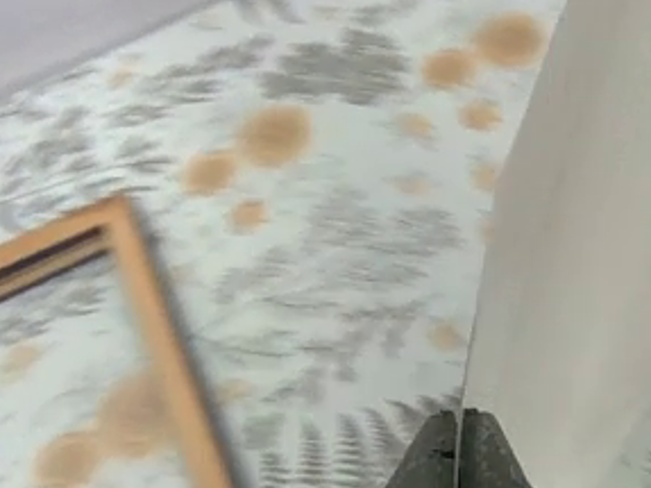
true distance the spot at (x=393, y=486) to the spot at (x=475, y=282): 34.3 centimetres
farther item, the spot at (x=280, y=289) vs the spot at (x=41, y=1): The spot at (x=41, y=1)
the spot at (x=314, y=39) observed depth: 55.3 centimetres
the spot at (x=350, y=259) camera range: 46.9 centimetres
